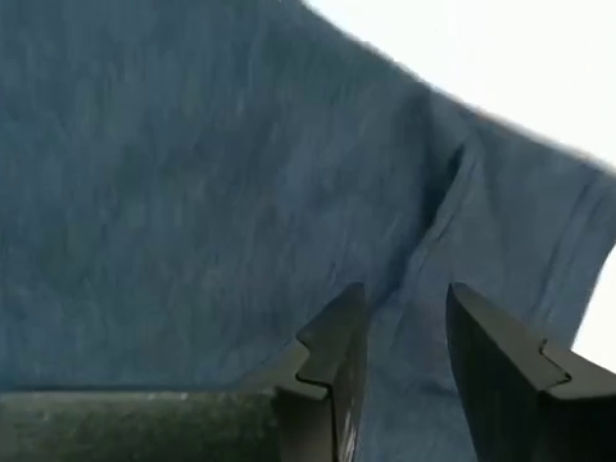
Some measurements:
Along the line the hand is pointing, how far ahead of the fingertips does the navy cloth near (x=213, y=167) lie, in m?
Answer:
Roughly 0.047 m.
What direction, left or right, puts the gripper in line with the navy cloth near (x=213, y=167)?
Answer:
Left.
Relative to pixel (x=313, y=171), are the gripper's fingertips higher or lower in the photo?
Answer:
Lower.
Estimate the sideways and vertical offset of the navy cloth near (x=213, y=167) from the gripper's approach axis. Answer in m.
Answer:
0.063 m to the left, 0.026 m up.
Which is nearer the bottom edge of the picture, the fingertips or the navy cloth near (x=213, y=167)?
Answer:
The fingertips.
